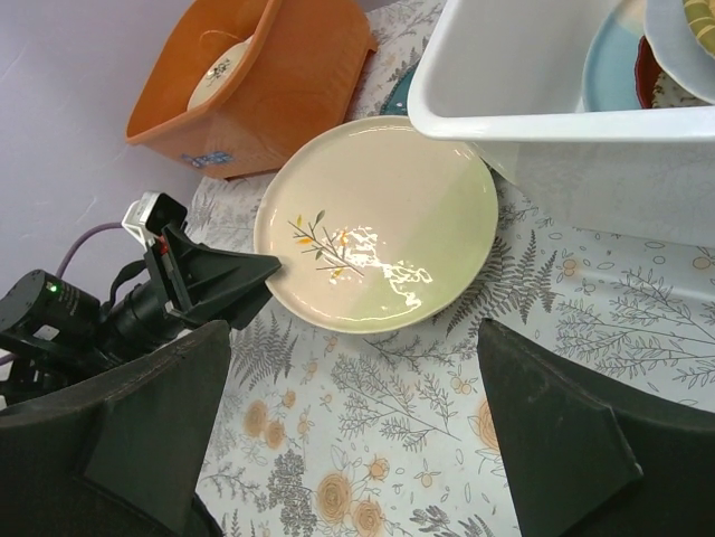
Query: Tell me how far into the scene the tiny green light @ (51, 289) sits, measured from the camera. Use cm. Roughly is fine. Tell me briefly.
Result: Around 34 cm.
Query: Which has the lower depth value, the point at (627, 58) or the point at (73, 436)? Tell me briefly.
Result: The point at (73, 436).
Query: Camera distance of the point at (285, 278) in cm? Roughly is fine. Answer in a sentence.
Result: Its depth is about 38 cm.
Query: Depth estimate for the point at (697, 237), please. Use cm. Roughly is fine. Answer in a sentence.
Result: The camera is 25 cm from the point at (697, 237).
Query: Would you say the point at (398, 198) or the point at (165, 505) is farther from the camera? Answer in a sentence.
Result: The point at (398, 198) lies farther out.
